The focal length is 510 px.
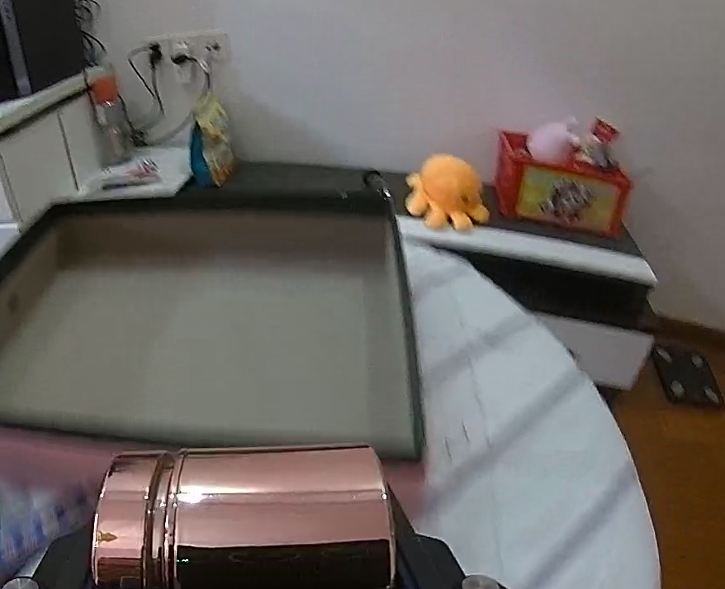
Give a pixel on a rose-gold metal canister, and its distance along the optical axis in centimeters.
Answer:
(256,552), 7.5 centimeters

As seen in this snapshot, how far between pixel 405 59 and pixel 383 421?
46.79 inches

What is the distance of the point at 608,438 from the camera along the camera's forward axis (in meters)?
0.28

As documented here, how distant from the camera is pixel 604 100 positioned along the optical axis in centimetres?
122.2

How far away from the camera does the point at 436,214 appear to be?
1130mm

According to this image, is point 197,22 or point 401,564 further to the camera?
point 197,22

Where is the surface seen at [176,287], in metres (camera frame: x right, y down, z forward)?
(-0.137, -0.007, 0.361)

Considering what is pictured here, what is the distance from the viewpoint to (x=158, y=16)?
3.904 feet

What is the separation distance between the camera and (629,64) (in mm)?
1153

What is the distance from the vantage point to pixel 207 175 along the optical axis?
1.25 metres

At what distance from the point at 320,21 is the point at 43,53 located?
71.4 centimetres

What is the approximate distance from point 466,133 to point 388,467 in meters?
1.28

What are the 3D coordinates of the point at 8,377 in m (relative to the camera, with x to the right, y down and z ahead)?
(-0.228, 0.050, 0.270)

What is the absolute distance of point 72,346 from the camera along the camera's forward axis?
0.987 ft

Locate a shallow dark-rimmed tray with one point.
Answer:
(401, 331)

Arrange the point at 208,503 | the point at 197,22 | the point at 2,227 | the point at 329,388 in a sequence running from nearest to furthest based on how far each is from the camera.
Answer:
1. the point at 208,503
2. the point at 329,388
3. the point at 2,227
4. the point at 197,22

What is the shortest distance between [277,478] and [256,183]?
1265 millimetres

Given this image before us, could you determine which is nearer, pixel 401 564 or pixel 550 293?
pixel 401 564

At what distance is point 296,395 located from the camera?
28.3cm
